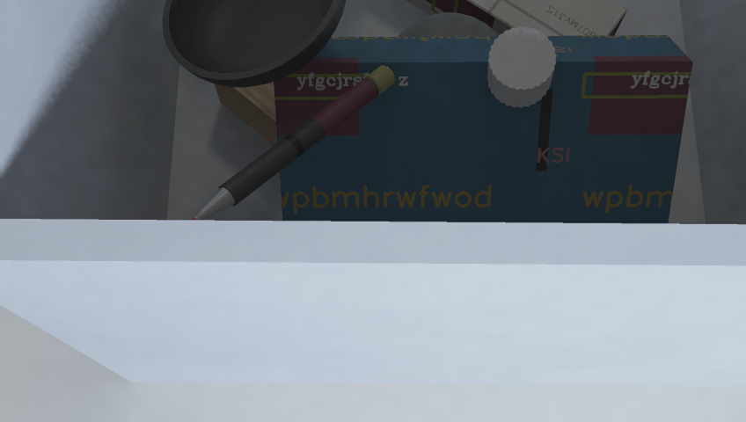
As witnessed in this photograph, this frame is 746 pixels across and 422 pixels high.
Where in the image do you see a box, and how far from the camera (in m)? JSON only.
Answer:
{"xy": [486, 142], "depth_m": 0.396}

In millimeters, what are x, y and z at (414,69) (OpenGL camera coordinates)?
(18, 59, -381)

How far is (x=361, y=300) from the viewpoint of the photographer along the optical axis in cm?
27.6

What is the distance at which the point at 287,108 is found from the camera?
39.0 cm

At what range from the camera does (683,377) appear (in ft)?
1.377

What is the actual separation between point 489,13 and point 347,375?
197 mm

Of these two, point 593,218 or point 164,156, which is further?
point 164,156

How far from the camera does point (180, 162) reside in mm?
478

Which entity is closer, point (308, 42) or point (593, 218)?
point (308, 42)

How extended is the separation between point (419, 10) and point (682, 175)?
6.63 inches

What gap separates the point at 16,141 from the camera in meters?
0.267

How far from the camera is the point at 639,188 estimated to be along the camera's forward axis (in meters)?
0.404

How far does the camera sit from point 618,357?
36.9 centimetres

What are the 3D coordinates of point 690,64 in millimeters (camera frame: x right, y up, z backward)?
(132, 61, -378)

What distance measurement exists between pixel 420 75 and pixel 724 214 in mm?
174

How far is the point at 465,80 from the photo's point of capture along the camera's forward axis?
383 mm

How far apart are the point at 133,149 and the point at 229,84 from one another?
6.9 centimetres
